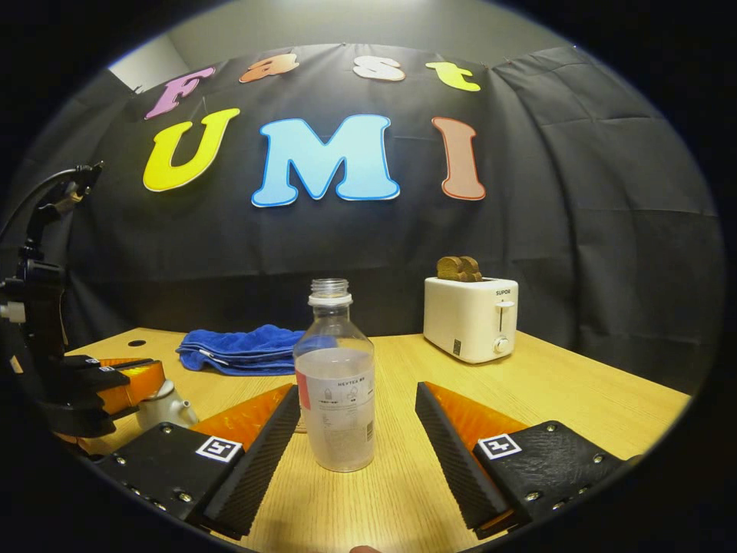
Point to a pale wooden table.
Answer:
(555, 399)

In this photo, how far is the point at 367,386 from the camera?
0.474 feet

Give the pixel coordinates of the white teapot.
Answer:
[167, 406]

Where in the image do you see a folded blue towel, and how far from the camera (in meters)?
(236, 349), 0.388 meters

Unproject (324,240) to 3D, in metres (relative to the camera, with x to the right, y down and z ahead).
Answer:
(-0.100, -0.092, 0.546)

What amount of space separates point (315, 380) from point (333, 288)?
68 mm

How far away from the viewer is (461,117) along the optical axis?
57.2 centimetres

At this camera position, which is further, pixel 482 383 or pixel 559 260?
pixel 559 260

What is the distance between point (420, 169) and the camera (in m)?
0.56

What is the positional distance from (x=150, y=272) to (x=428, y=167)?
804 millimetres

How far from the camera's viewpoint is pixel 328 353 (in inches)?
5.45

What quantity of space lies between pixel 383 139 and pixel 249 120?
0.40 meters

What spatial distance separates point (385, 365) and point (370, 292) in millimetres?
210

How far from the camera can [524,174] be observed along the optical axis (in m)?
0.59

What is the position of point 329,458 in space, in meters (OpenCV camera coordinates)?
(-0.028, 0.161, 0.141)

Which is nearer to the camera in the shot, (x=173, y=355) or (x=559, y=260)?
(x=173, y=355)

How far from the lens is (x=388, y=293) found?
569 mm

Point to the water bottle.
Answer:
(335, 384)

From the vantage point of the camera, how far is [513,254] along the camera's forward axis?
0.59m

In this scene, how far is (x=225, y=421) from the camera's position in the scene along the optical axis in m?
0.08

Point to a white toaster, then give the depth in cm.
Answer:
[470, 319], 37.5 cm
